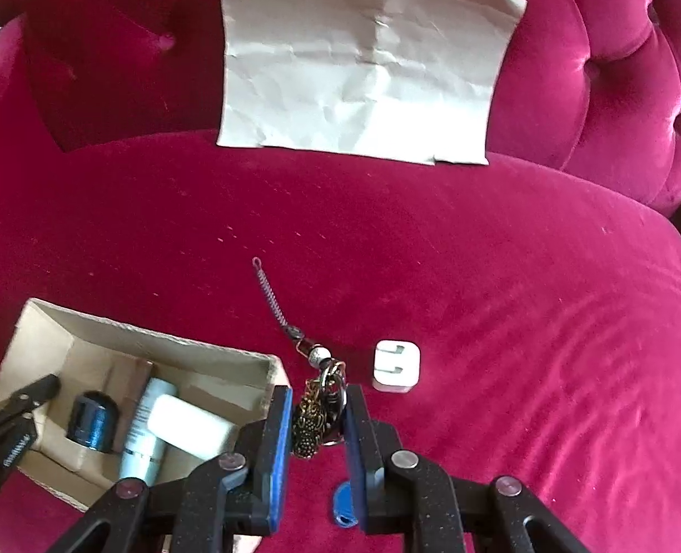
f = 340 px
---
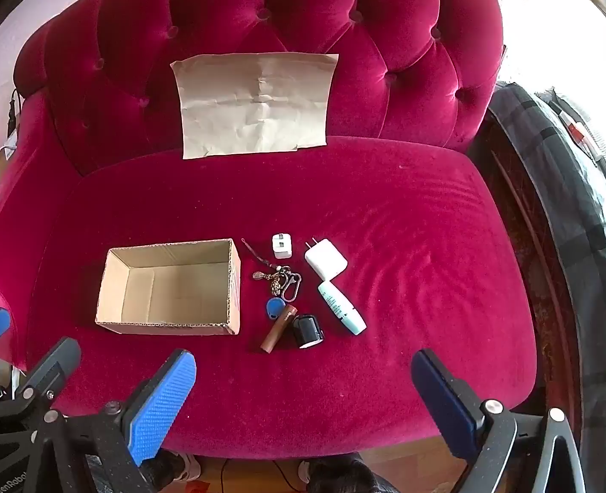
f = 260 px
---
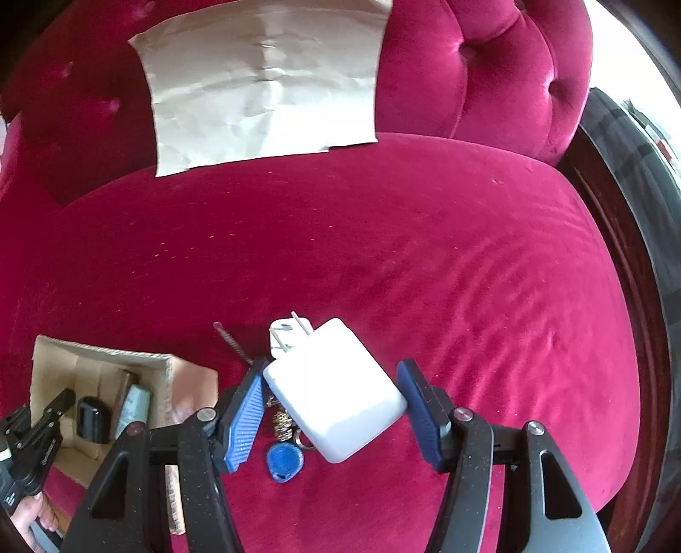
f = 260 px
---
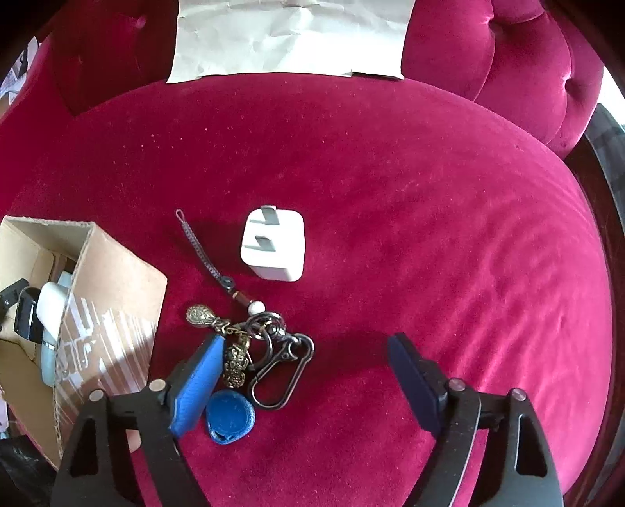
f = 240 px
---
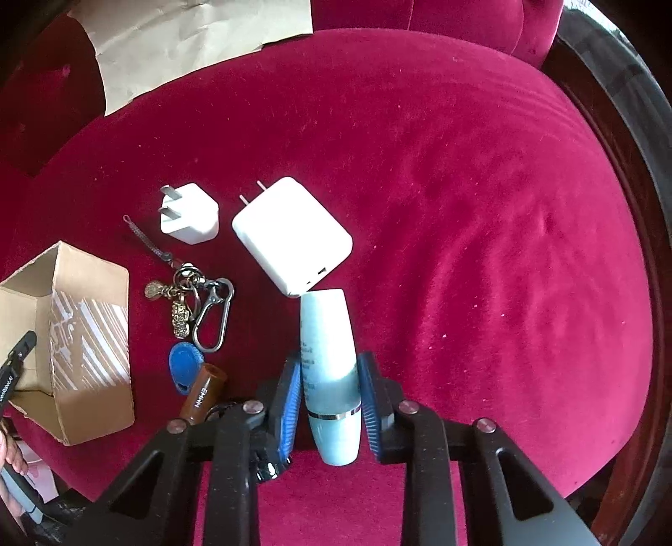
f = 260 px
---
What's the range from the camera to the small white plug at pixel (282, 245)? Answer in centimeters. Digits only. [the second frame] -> 38
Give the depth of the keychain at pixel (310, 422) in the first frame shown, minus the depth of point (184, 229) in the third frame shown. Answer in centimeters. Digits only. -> -13
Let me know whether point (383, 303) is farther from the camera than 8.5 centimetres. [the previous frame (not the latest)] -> Yes
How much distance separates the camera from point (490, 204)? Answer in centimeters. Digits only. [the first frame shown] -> 31
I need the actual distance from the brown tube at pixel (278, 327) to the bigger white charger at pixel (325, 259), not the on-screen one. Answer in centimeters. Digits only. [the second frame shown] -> 12
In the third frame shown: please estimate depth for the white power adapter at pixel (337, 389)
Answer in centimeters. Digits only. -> 10
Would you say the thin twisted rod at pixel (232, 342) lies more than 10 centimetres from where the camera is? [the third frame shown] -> Yes
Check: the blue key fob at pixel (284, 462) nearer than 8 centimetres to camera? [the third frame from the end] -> No
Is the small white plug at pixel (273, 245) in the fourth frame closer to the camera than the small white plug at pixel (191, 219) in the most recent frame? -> Yes
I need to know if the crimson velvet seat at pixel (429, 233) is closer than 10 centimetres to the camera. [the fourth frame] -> No
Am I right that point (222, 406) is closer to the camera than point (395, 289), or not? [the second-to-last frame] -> Yes
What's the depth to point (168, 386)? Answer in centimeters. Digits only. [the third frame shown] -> 12
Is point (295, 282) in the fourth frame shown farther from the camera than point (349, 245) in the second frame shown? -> No
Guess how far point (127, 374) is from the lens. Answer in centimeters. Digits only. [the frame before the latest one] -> 9
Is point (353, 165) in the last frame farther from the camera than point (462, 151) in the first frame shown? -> No
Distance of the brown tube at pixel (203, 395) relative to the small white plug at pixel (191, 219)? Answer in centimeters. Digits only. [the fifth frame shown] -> 10
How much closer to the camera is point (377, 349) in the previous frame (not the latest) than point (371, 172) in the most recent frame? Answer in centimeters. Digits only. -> 3
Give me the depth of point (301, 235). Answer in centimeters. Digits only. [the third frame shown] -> 23
